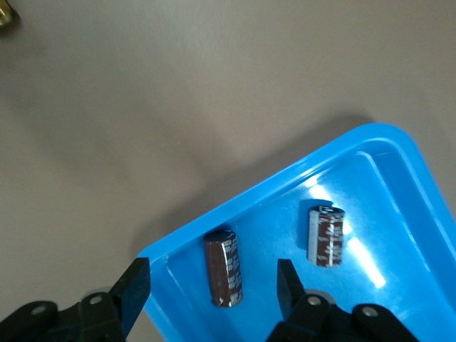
Hey, quick question: would the dark brown cylindrical capacitor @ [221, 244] be narrow enough for the gripper if the fingers open to 4 cm? Answer yes or no.
Answer: Yes.
Look at the tray @ [397, 266]: is the dark brown cylindrical capacitor to its left or its right in the photo?
Answer: left
